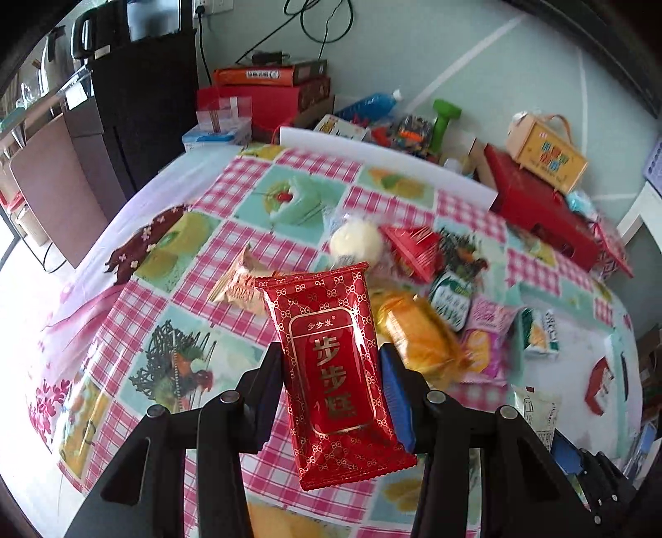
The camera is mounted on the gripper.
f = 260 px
Input: Where along the depth axis is the spot at pixel (x=299, y=397), counting from the camera, in mm? A rough figure will do. Number only.
Output: 103
Input: Where along the depth axis is the spot at pixel (x=522, y=275), counting from the camera, in mm? A rough figure will do. Number only.
Output: 289
Input: Where along the depth axis is the spot at pixel (x=143, y=359), counting from the camera, in mm? A rough figure will do. Number only.
Output: 189
Input: Where along the depth axis is the spot at pixel (x=457, y=303), counting from the camera, in mm? A rough figure will do. Number only.
Output: 231
Input: Where along the depth axis is the spot at pixel (x=327, y=386), counting from the camera, in mm? A rough figure will do. Number only.
Output: 105
Input: Where along the depth axis is the spot at pixel (x=152, y=382), counting from the camera, in mm? A rough figure will do. Number only.
Output: 180
Input: Let me know the depth of the spot at pixel (x=375, y=155). Answer in mm. A rough figure will do. Number only.
Output: 377
